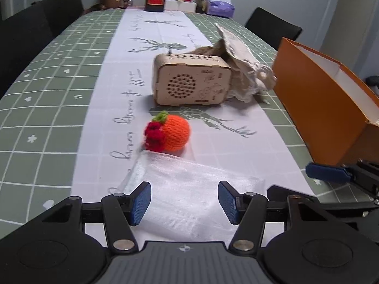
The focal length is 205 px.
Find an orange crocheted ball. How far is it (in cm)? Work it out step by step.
Position in the image: (168, 132)
Edge pixels: (146, 127), (188, 141)
Apparent size = √((188 - 146)² + (141 - 127)²) = 44 px
Real size ≈ 5.0 cm
Depth = focal length × real size / apparent size = 205 × 5.0 / 44 = 23.3 cm
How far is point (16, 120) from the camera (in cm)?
23.2
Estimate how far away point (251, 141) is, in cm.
28.3
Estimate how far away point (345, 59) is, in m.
1.79
